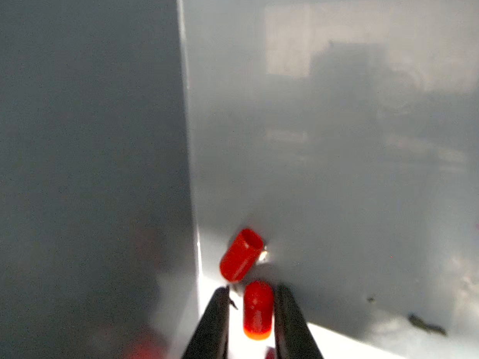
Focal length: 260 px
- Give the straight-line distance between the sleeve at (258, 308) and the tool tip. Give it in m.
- 0.004 m
